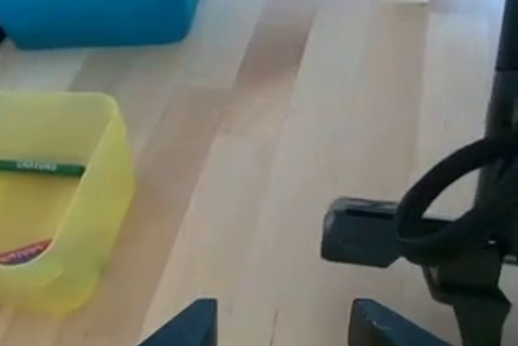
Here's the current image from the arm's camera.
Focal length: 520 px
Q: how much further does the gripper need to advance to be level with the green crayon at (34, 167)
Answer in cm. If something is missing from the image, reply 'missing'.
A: 27.7 centimetres
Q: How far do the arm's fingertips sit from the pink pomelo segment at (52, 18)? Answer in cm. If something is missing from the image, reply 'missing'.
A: missing
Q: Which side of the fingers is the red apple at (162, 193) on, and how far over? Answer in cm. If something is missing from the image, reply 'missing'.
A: missing
